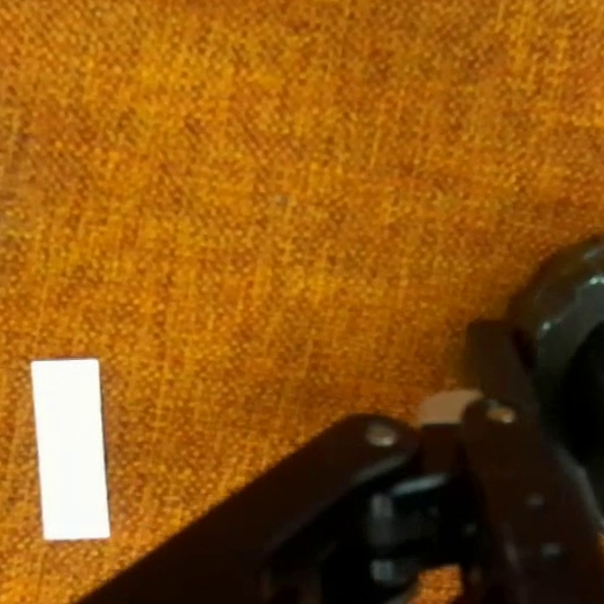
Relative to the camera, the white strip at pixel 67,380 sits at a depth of 7in.
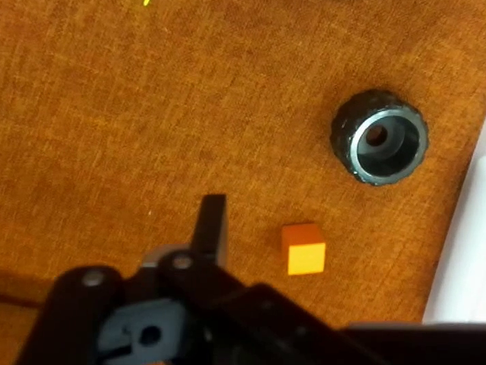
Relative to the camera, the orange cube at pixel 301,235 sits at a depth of 14in.
